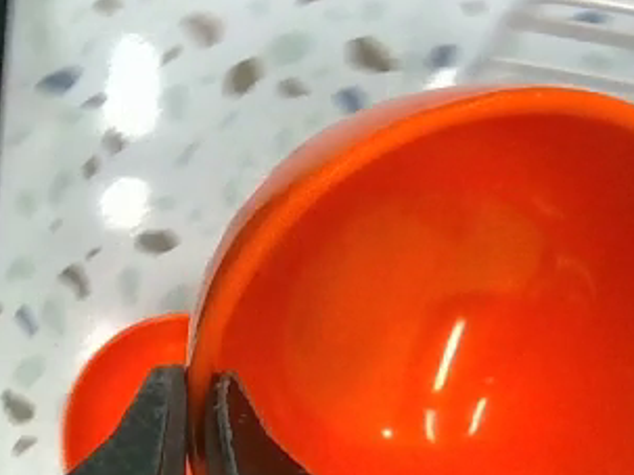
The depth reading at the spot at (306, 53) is 44.2 centimeters.
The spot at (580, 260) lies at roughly 18.7 centimeters from the camera.
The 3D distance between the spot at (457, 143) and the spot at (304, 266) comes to 4.1 centimeters.
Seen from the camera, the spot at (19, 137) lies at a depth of 43.1 centimeters.
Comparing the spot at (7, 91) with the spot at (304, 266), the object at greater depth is the spot at (7, 91).
